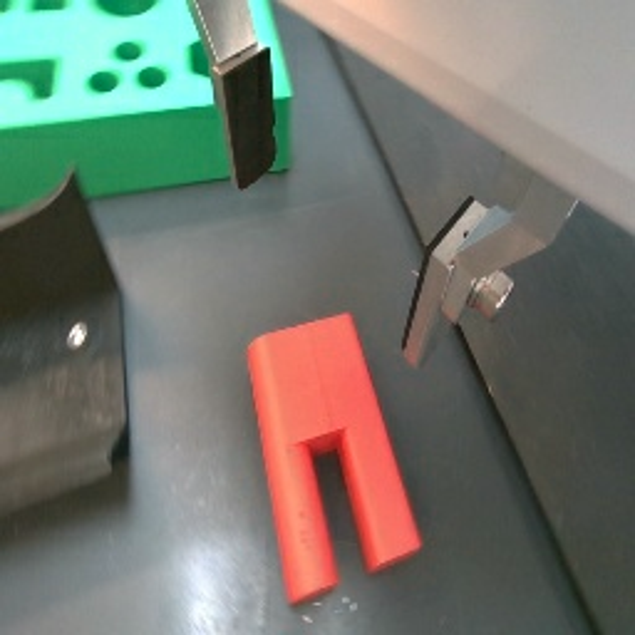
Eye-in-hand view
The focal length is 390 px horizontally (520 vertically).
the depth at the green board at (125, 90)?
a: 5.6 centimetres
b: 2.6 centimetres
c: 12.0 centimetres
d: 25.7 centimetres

d

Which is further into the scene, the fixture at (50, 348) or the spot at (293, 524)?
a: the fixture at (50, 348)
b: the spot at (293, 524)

a

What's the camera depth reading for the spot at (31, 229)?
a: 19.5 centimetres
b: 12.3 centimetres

a

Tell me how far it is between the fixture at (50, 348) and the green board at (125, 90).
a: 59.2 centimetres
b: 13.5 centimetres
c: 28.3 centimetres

b

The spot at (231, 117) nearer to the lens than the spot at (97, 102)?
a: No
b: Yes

b

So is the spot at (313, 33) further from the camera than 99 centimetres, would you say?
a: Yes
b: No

b

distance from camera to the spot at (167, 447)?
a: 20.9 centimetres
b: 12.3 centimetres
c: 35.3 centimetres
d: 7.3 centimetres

a

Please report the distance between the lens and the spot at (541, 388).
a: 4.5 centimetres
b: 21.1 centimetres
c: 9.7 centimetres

b

